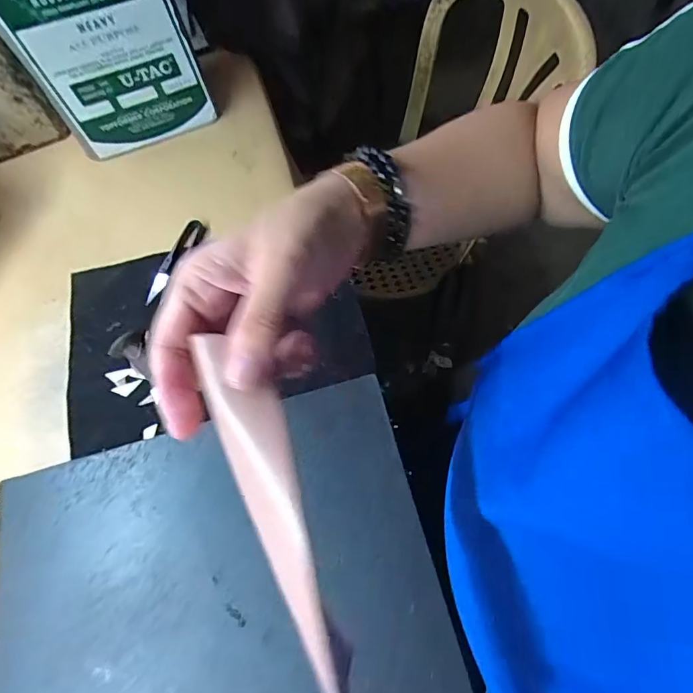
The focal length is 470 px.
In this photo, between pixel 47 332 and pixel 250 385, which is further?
pixel 47 332

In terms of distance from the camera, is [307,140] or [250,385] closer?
[250,385]

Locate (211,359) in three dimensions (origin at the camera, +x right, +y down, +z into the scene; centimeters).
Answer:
(-5.9, 0.5, 22.3)

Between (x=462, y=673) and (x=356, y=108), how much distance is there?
1395 millimetres

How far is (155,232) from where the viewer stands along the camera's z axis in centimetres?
51.7

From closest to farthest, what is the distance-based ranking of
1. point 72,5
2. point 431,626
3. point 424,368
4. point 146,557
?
point 431,626
point 146,557
point 72,5
point 424,368

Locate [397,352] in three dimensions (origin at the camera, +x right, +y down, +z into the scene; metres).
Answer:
(0.152, 0.013, 1.302)

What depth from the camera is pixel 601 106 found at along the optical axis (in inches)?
8.82

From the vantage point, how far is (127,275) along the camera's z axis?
50.1cm

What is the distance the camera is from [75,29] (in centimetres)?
45.8

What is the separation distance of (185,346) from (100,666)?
25.4 cm

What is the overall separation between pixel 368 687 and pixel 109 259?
1.478 feet

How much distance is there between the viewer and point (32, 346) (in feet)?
1.56

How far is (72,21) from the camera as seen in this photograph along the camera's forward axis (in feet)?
1.48

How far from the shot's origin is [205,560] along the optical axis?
36.4cm

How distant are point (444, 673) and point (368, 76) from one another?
53.05 inches

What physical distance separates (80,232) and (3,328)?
0.12 m

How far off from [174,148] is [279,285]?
445 millimetres

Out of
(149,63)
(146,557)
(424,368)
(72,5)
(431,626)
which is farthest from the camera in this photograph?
(424,368)

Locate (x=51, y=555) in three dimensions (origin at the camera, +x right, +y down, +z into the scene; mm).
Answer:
(-206, 149, 375)

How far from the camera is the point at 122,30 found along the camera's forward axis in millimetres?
472

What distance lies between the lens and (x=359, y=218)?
26.4cm

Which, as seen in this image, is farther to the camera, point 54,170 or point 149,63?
point 54,170
